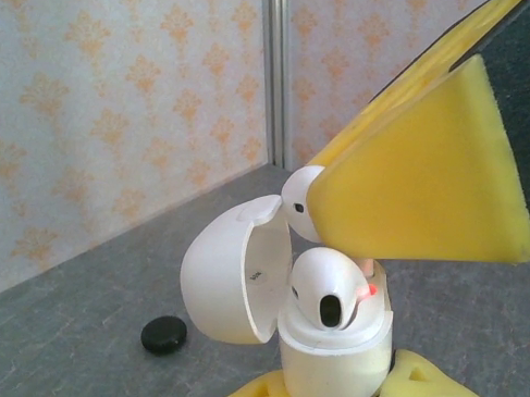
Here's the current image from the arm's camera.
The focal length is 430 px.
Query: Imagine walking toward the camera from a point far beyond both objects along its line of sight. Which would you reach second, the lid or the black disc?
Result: the lid
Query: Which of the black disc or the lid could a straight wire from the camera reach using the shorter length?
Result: the lid
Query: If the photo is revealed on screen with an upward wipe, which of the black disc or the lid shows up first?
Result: the black disc
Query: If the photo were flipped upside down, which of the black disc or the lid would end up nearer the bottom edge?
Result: the lid
